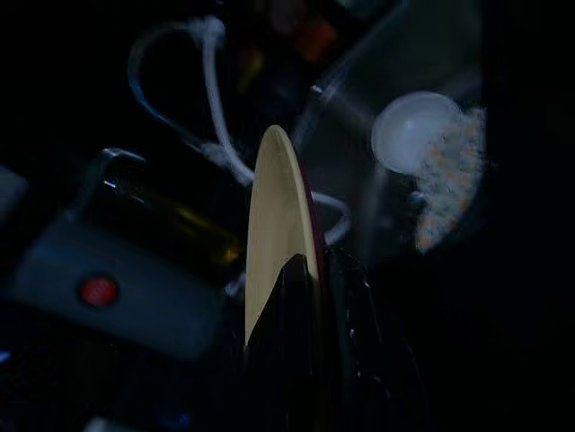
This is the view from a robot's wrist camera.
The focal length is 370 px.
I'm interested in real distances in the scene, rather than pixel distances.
The vector from the spot at (x=106, y=274) to the spot at (x=222, y=288) has a length of 162 mm.
Between the spot at (x=144, y=346) and the spot at (x=397, y=94), the distance is 603 mm.
The estimated depth of the spot at (x=194, y=326) from the camera is 473 mm.
The spot at (x=222, y=288) appears at a camera distance of 532 mm.
From the viewpoint of this photo, the spot at (x=57, y=289) is 412 mm away.
Of the spot at (x=313, y=268) and the spot at (x=106, y=274), the camera is farther from the spot at (x=106, y=274).
The segment joining the spot at (x=57, y=289) and the spot at (x=313, y=268) has a length of 425 mm.
